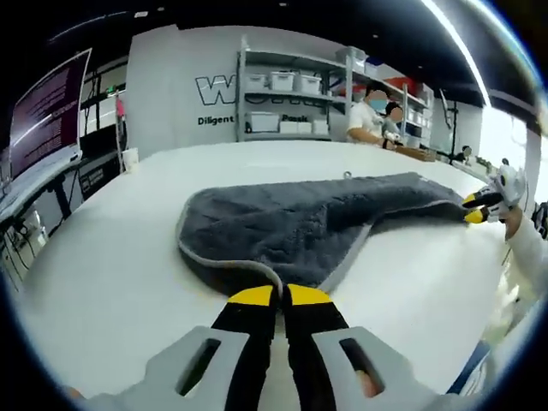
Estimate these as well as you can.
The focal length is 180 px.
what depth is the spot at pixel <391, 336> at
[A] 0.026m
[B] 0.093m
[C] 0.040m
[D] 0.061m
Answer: B
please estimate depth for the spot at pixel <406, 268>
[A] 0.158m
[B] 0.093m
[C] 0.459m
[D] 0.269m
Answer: A
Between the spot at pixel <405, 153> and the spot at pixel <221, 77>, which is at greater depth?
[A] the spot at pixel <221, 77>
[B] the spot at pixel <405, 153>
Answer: A
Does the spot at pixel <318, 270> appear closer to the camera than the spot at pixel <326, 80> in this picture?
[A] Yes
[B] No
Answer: A
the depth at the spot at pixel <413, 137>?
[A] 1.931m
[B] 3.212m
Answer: B
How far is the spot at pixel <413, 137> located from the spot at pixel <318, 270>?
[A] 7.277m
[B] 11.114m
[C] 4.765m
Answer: C
